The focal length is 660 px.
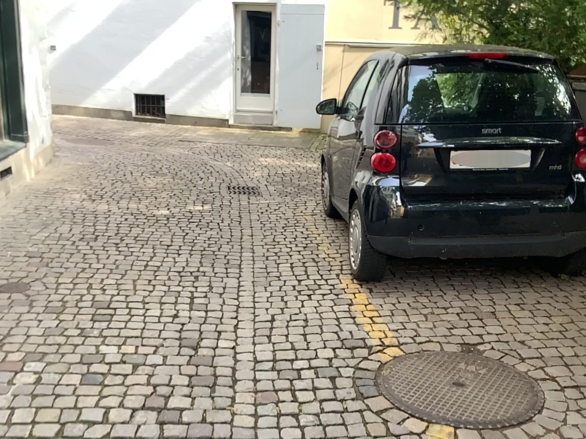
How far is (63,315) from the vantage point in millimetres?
3667

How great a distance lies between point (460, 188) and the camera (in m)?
4.19

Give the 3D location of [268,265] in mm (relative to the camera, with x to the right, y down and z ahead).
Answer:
(-180, 338, 4798)

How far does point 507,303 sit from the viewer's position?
13.2ft

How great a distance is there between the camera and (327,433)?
2.63 m

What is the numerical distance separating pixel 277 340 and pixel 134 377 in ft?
2.70

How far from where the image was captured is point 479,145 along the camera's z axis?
406cm

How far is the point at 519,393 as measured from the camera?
9.63ft

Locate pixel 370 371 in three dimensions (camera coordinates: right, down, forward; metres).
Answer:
(0.38, 0.73, 3.17)

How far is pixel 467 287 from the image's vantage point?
431 centimetres

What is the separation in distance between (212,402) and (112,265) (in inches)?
79.3

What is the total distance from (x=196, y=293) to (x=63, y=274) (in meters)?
0.93

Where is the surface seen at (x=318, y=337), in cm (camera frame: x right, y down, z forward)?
(14, 64, 357)

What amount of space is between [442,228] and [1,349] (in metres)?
2.59

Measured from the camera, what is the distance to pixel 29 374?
9.77ft

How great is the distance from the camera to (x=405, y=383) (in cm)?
303
